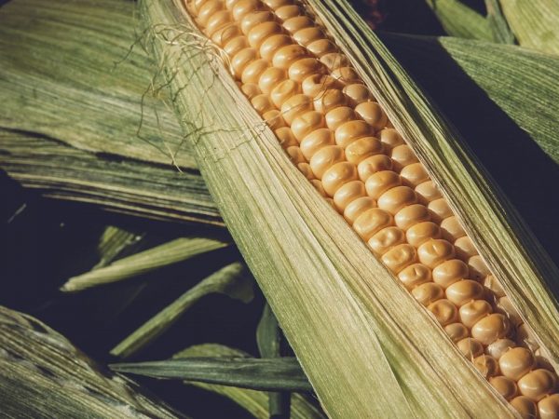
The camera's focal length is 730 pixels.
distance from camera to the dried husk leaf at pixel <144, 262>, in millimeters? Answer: 300 millimeters, roughly.
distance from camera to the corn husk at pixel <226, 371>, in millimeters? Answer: 255 millimeters, roughly.
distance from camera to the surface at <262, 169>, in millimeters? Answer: 236 millimeters, roughly.
